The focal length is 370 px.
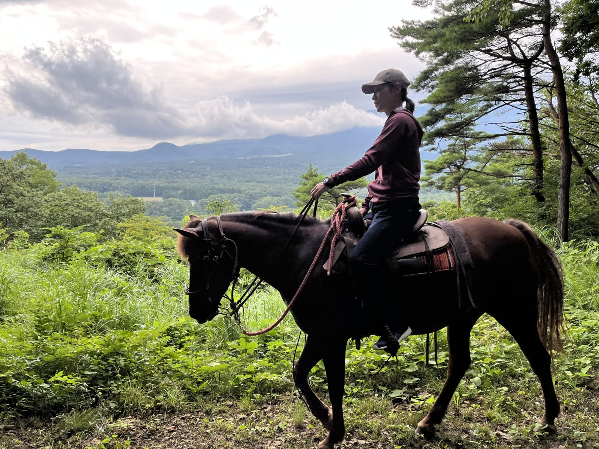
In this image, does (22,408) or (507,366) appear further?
(507,366)

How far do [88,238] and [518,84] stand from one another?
1279 centimetres

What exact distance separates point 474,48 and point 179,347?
1056cm

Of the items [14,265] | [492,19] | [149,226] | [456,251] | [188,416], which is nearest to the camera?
[456,251]

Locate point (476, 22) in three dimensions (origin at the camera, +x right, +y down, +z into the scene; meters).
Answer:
(4.23, -4.85, 8.77)

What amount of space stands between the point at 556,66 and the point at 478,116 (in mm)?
4247

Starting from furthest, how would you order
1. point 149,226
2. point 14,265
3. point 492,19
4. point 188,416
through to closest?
point 149,226 → point 492,19 → point 14,265 → point 188,416

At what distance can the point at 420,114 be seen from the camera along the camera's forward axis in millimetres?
13750

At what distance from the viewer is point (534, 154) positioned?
1086 centimetres

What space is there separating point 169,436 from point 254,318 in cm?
227

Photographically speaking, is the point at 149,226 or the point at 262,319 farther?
the point at 149,226

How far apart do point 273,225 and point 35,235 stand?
39221 mm

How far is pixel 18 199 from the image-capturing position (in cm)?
3459

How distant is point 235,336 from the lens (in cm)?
495

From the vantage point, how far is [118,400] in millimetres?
3689

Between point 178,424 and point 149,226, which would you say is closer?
point 178,424

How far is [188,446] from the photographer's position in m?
3.19

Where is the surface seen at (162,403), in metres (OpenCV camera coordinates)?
(-1.38, 1.82, 3.70)

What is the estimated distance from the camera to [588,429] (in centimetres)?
324

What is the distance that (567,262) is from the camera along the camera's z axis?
20.8 ft

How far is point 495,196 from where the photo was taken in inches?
669

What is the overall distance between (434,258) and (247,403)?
7.70 feet

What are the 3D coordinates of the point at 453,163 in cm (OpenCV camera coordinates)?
(833, -328, 1973)
